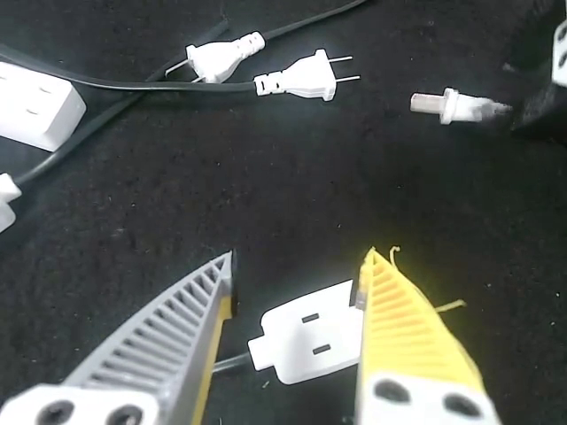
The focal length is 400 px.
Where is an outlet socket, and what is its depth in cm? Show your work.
Location: (306, 340)
Edge pixels: (295, 300), (320, 375)
Apparent size = √((320 − 295)² + (375 − 300)²) = 79 px
Physical size ≈ 2.8 cm
Depth = focal length × physical size / apparent size = 400 × 2.8 / 79 = 14.2 cm
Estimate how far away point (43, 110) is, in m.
0.174
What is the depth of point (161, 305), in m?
0.094
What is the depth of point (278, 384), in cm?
15.6
